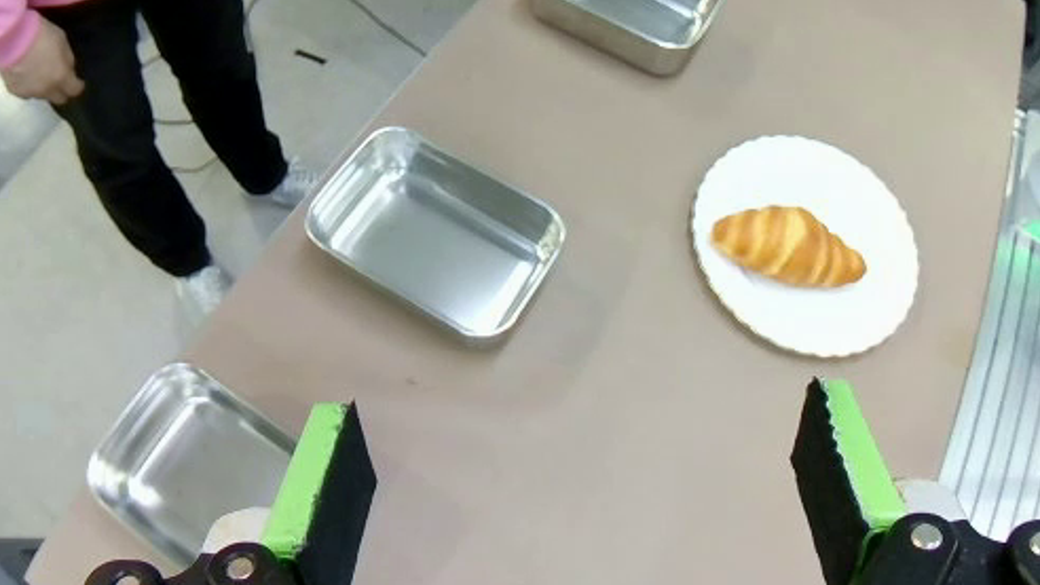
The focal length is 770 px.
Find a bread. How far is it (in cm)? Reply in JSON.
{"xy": [781, 241], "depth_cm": 62.5}
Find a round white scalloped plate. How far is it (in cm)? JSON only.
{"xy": [812, 176], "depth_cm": 69.9}
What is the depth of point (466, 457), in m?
0.553
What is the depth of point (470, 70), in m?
0.735
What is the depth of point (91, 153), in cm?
105.6
